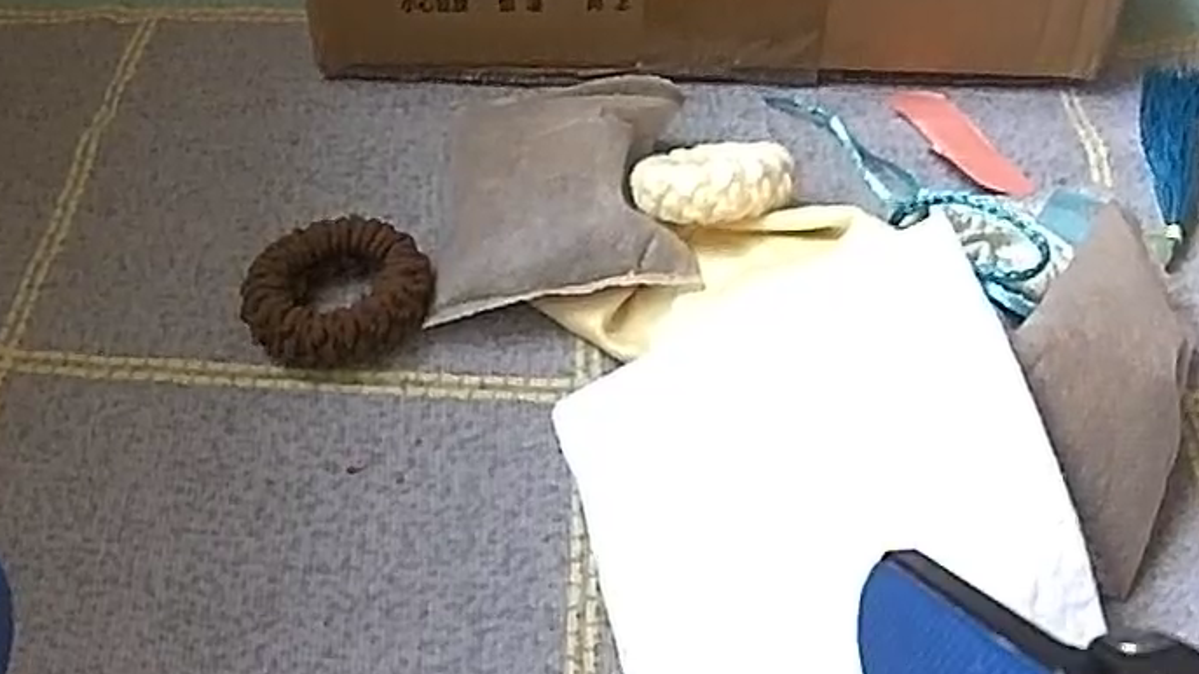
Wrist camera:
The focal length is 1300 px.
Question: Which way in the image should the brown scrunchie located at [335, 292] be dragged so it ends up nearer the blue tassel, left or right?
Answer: Right

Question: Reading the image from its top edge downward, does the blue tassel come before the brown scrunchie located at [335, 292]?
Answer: Yes

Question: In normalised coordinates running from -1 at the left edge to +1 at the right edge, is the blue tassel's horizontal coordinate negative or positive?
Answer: Positive

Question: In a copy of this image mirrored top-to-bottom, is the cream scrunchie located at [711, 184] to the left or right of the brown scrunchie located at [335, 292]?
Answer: Right

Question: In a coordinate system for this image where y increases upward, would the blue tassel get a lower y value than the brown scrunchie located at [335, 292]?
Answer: No

